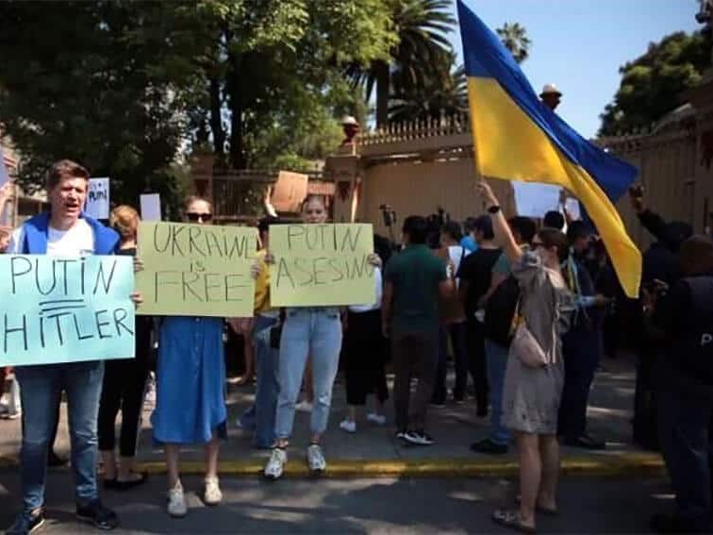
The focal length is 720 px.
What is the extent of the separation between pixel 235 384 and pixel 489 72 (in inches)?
183

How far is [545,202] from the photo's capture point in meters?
7.56

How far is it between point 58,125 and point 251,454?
9473mm

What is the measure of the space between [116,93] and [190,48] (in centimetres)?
155

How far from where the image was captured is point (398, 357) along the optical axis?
582 cm

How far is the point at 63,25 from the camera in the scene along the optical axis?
13.1m

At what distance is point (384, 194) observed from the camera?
13.8 metres

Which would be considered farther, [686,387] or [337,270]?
[337,270]

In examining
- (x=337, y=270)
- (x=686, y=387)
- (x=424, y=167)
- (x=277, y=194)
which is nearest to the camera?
(x=686, y=387)

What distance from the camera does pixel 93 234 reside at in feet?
13.4

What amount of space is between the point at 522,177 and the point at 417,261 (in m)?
1.46

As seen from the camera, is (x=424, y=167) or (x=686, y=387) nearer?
(x=686, y=387)

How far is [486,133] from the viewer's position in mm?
4444

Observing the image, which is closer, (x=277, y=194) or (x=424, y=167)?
(x=277, y=194)

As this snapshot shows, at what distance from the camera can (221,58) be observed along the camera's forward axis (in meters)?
14.2

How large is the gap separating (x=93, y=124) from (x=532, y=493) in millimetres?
10936

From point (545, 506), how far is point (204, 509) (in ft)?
7.04

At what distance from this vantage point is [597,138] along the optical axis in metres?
11.6

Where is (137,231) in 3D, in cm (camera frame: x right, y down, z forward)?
(-137, -22, 446)

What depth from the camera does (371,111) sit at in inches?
1396

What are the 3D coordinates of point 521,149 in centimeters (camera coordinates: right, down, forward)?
(102, -73, 447)

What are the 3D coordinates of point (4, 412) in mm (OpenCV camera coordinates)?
(-3193, 1317, 6462)

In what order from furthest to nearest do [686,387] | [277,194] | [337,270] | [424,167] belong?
[424,167] > [277,194] > [337,270] > [686,387]
